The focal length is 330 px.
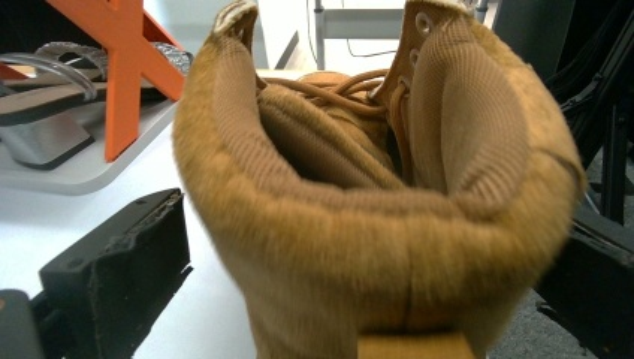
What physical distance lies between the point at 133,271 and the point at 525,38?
1.790m

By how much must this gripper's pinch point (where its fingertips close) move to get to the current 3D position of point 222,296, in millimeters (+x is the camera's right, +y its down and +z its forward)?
(-65, 64, 80)

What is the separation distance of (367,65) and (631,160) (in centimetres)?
133.7

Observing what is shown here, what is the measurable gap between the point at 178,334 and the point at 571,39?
152.6 centimetres

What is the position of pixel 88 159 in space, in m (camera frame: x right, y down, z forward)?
(-0.201, -0.017, 0.286)

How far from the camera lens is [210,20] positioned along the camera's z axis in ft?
5.244

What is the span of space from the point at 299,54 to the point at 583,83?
5.079 feet

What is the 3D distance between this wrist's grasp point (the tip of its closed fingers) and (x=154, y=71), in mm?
285

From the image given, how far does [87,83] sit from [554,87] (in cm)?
154.3

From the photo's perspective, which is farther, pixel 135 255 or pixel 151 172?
pixel 151 172

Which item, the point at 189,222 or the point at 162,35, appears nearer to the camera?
the point at 189,222

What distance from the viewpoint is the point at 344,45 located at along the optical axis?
2184 mm

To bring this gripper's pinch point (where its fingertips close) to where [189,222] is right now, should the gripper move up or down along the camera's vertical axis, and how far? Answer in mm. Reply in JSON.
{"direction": "down", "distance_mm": 25}

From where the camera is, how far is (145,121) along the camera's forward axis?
331 millimetres

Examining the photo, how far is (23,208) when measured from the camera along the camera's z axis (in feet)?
0.847

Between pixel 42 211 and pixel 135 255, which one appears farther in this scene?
pixel 42 211

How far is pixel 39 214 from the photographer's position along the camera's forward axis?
0.253 m

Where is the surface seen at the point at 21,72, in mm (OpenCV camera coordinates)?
(-381, -138, 418)

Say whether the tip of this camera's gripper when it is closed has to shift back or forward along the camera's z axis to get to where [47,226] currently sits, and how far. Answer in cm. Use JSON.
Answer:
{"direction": "forward", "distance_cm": 13.0}

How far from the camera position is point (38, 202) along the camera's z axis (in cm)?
26.2

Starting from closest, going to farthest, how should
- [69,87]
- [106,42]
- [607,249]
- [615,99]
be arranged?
[607,249] < [106,42] < [69,87] < [615,99]

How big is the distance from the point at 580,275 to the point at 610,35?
1.371 m

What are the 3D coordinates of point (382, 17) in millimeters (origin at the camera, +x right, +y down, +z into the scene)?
(318, -782, 1565)

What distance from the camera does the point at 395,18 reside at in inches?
61.34

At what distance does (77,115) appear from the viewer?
0.337 metres

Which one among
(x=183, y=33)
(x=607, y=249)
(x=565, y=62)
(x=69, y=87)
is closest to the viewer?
(x=607, y=249)

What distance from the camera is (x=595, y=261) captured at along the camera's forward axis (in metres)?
0.063
